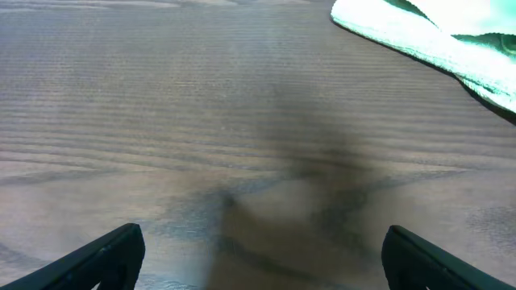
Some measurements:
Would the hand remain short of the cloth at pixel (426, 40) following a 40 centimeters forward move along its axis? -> No.
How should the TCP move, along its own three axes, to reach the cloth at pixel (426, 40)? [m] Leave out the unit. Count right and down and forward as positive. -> [0.146, -0.055, 0.173]
